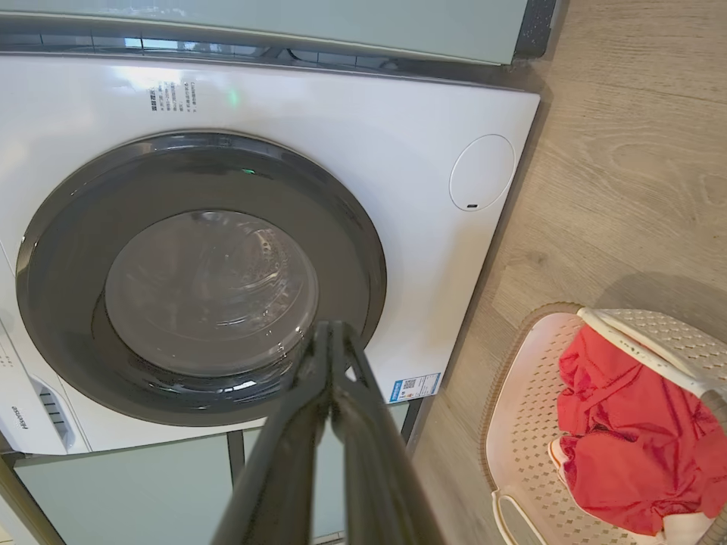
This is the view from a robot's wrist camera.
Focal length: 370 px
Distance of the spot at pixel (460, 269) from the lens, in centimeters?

Roughly 66.4 cm.

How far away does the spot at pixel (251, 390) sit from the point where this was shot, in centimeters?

Depth: 62.7 cm.

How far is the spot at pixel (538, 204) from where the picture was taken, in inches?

Looks like 23.7 in.

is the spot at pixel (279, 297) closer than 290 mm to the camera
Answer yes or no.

no

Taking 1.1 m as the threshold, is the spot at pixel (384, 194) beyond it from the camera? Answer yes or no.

no

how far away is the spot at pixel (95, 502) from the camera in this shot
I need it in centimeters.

67.8 cm from the camera.

